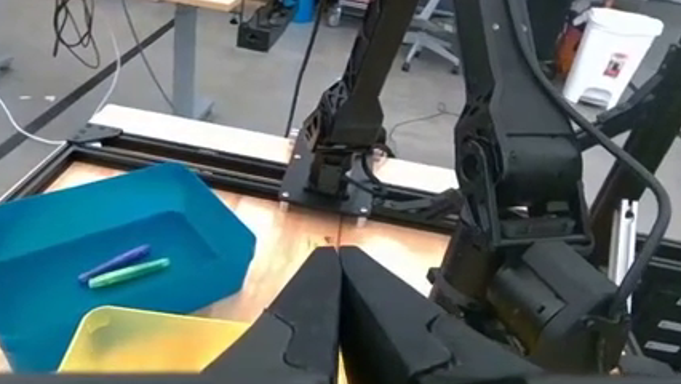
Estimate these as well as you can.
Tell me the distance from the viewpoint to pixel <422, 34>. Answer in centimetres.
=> Around 409.1 cm.
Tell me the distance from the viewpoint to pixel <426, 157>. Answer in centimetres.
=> Around 282.0 cm.
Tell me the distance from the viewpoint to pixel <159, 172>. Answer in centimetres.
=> Around 62.0 cm.
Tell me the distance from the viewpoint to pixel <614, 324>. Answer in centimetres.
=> Around 30.8 cm.
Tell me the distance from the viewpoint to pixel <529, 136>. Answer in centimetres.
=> Around 35.4 cm.
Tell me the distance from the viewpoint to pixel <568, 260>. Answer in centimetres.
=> Around 33.3 cm.
